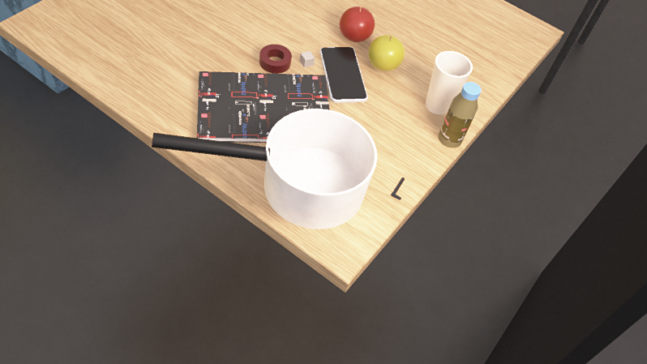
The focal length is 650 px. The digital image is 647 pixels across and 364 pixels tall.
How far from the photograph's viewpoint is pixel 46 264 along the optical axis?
1721 mm

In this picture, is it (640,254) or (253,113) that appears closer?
(640,254)

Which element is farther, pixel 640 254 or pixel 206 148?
pixel 206 148

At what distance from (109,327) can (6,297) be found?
0.923 feet

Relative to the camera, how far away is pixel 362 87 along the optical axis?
1.207 m

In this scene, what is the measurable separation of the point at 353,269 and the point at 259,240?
35.60 inches

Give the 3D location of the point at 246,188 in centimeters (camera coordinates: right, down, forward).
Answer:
(-12.5, 1.0, 104.4)

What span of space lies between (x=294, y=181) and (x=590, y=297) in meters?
0.472

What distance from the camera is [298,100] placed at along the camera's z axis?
1160 millimetres

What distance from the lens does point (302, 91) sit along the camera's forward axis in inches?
46.29

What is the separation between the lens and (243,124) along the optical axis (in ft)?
3.640

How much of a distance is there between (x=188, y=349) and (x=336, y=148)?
2.642 feet

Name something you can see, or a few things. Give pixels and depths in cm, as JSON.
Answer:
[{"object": "book", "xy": [253, 103], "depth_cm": 114.2}, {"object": "phone", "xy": [343, 74], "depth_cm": 122.0}, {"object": "bottle", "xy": [460, 116], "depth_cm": 109.3}]

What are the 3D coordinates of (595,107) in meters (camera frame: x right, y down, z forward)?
(0.991, -0.272, 2.384)

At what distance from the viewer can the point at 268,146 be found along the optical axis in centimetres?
99.7

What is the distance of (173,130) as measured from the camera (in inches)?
43.13

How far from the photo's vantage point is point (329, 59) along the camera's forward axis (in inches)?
48.83

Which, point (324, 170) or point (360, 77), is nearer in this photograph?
point (324, 170)
